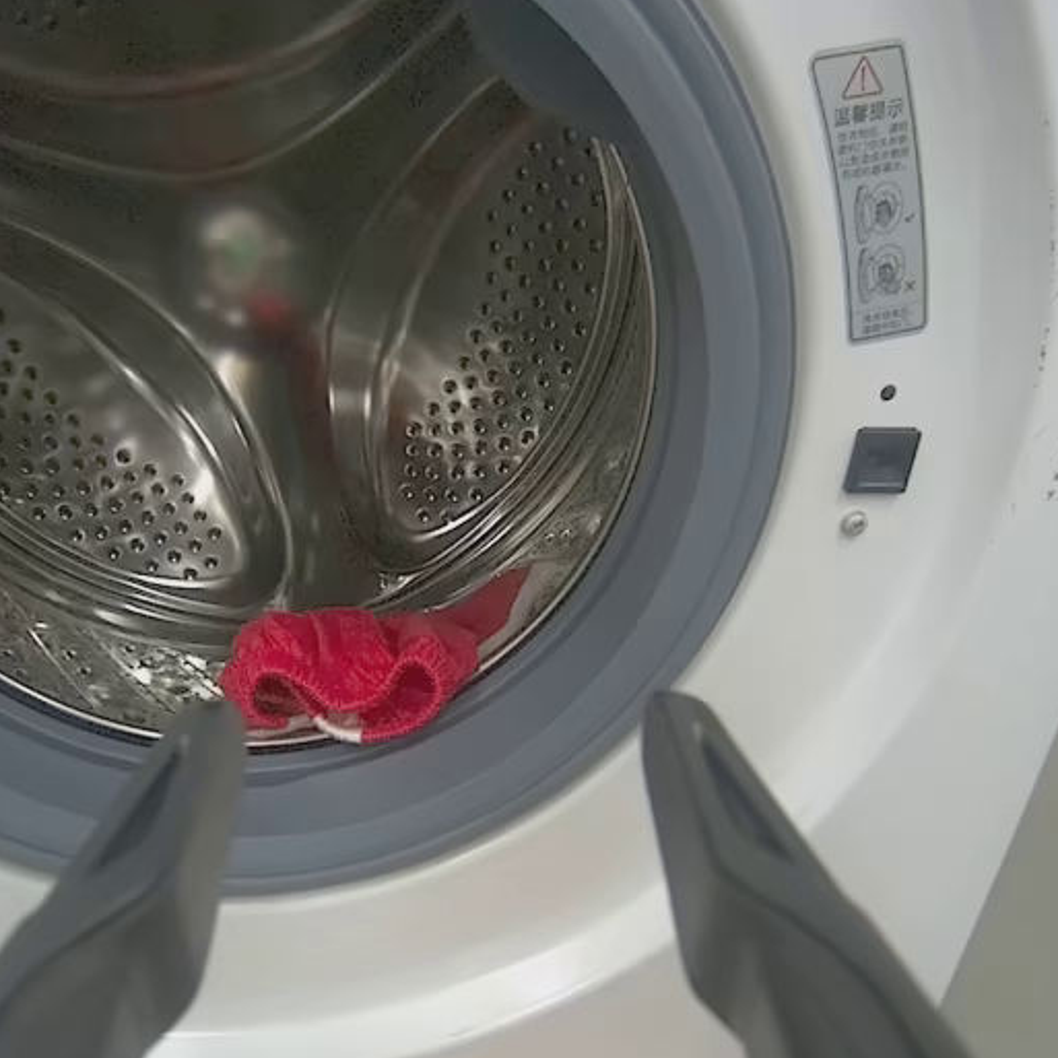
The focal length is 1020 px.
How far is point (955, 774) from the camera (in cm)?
36.8
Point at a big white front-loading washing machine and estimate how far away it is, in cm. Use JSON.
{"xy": [774, 149], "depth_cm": 27.4}
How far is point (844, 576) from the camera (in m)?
0.343
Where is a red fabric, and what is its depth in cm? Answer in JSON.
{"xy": [351, 665], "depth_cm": 39.3}
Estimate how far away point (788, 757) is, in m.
0.373
